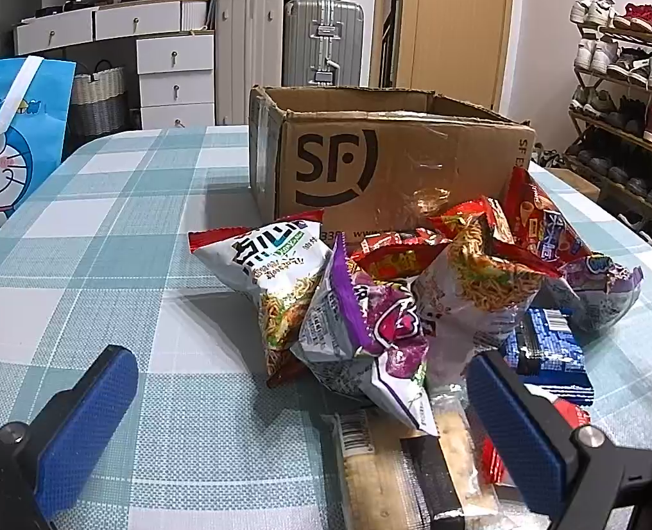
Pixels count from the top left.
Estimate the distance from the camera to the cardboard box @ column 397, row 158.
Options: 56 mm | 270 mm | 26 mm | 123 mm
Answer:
270 mm
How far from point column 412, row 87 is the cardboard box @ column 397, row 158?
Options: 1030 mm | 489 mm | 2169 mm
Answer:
2169 mm
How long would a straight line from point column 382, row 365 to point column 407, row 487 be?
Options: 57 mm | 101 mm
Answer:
57 mm
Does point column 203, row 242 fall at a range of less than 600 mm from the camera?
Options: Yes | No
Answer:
Yes
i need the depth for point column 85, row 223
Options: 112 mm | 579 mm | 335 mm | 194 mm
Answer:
335 mm
